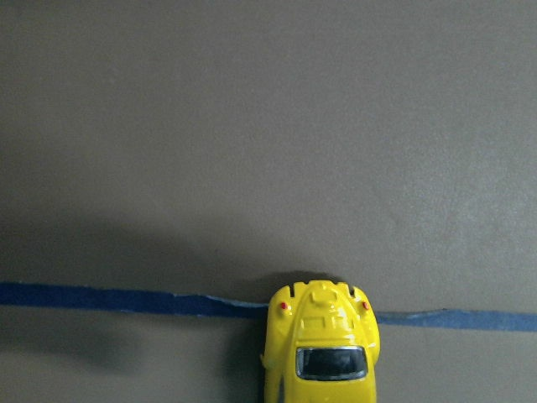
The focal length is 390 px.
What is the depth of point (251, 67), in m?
0.149
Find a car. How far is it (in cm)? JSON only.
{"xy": [320, 358], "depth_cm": 13.6}
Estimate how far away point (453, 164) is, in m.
0.166
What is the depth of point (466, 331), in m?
0.183
